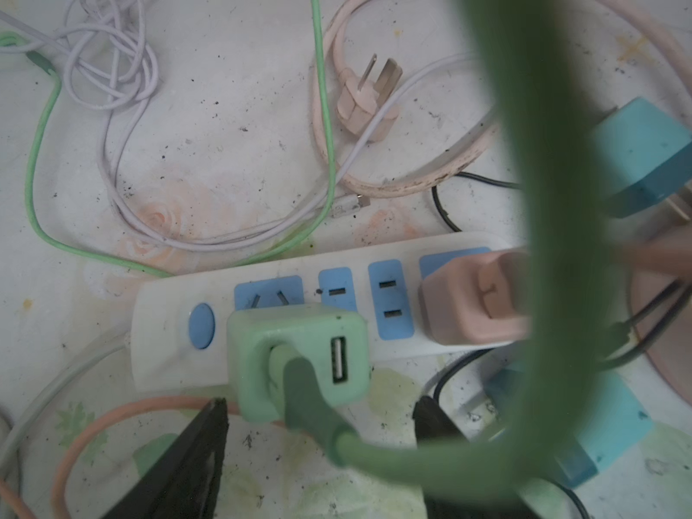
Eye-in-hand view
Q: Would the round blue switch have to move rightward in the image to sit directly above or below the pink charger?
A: yes
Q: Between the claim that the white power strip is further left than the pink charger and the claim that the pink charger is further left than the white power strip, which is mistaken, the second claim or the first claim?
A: the second claim
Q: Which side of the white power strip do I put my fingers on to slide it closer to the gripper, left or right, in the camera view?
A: left
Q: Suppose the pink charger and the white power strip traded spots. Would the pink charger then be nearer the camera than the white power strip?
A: no
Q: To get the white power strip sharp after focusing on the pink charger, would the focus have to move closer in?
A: no
